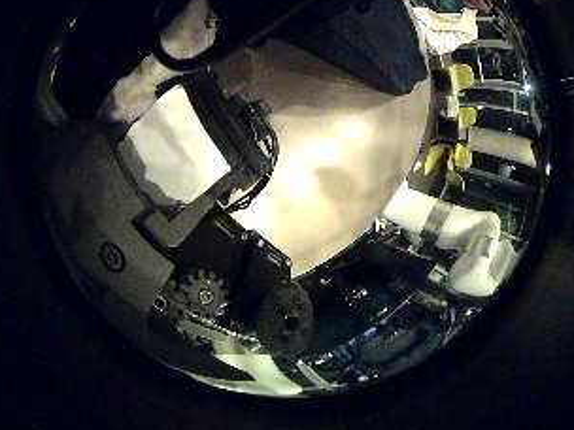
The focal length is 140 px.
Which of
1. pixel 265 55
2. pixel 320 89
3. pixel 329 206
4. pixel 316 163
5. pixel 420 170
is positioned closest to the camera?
pixel 265 55

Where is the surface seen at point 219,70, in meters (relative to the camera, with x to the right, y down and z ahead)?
(-0.054, -0.097, 0.061)

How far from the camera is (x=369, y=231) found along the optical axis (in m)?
0.37

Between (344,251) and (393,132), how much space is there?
0.30 metres

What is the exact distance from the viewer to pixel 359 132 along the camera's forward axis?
13.1 centimetres

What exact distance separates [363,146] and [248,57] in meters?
0.16

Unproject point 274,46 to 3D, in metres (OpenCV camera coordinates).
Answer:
(-0.012, -0.126, 0.056)

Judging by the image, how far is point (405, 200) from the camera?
0.28m

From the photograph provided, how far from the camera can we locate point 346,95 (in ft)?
0.33

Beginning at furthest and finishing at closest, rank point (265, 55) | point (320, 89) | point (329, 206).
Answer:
point (329, 206) → point (320, 89) → point (265, 55)

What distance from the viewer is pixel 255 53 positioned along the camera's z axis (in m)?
0.06

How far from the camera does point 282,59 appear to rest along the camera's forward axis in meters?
0.07

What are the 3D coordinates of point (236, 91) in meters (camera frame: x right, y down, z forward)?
(-0.041, -0.087, 0.075)

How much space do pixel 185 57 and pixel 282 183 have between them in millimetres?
138

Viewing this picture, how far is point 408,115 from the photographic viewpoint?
0.15 metres

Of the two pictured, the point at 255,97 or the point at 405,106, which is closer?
the point at 255,97

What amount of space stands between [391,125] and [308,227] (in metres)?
0.18

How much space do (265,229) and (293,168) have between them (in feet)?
0.23

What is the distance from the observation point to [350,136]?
130 mm

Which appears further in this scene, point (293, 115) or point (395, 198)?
point (395, 198)

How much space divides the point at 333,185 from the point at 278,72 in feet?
0.43

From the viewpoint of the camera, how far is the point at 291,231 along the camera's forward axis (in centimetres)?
17.4
